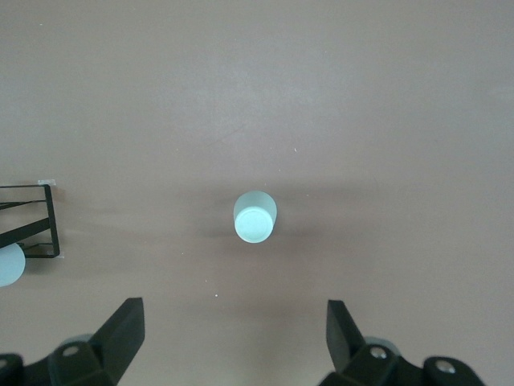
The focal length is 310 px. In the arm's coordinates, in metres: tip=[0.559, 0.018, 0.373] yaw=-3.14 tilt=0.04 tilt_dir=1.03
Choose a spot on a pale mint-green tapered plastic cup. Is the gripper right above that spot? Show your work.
Pale mint-green tapered plastic cup: at (255, 207)
Going straight down, the gripper lands at: (254, 202)
Error right in the image: about 0.003 m
Error up in the image: about -0.004 m
Image right, in the arm's axes = (cos(yaw), sin(yaw)) = (cos(-3.14), sin(-3.14)) = (-1.000, -0.002)
Image up, in the arm's axes = (-sin(yaw), cos(yaw)) = (0.002, -1.000)
Move = error right * image right + error up * image up = 0.003 * (-1.000, -0.002) + (-0.004) * (0.002, -1.000) = (-0.003, 0.004) m
Target = tip + move = (0.559, 0.018) + (-0.003, 0.004) = (0.556, 0.022) m
Distance to move = sqrt((-0.003)^2 + 0.004^2) = 0.005 m
Lined up (within 0.02 m)? 0.005 < 0.02, so yes
